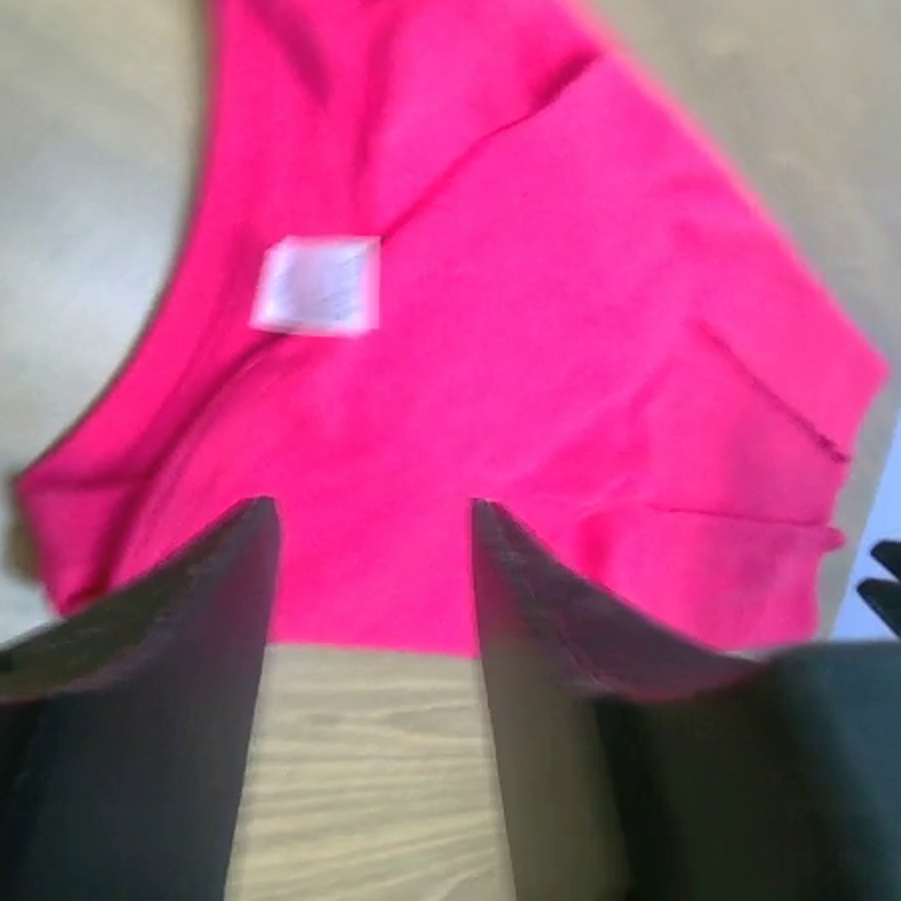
Cutting the print down the middle and keeping only the left piece, would you still have most of the small white label at x=315, y=287?
yes
If this photo were printed and then turned round through a full circle, which side would the small white label at x=315, y=287 be on, right or left?
left
